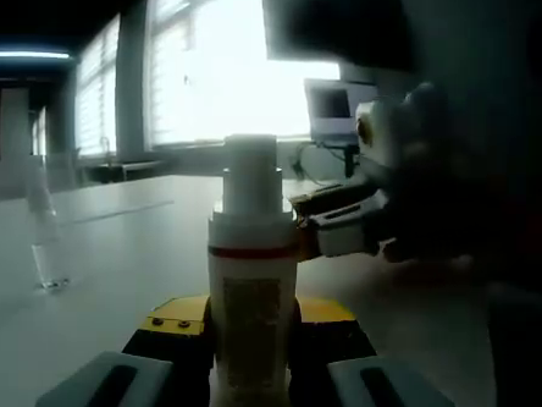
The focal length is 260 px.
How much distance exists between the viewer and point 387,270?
0.706ft

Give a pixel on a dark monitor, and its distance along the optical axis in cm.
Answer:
(337,23), 79.3 cm

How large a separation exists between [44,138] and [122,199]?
502.4 cm

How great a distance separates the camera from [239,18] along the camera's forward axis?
1409mm

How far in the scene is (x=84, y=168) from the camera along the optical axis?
7.012 ft

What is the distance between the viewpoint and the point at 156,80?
193.9cm

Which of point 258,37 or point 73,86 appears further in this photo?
point 73,86

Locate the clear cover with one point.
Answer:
(48, 256)

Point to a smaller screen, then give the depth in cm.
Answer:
(335, 109), 92.3 cm

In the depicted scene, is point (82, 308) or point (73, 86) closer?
point (82, 308)

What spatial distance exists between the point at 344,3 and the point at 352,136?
54.7 cm

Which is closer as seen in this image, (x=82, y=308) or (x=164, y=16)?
(x=82, y=308)

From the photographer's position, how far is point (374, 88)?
97.3 centimetres

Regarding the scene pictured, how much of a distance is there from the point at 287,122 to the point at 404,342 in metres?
1.384

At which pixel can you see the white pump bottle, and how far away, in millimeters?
(254, 268), 75 millimeters

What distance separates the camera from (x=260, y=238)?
7.4cm

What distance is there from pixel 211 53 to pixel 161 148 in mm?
906

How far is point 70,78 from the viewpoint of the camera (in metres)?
2.997

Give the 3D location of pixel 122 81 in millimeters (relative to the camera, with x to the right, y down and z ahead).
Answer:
(-1575, -1304, 2230)

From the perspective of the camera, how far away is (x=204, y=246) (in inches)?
12.01

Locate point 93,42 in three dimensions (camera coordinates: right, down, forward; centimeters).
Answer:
(-255.1, -234.3, 257.8)
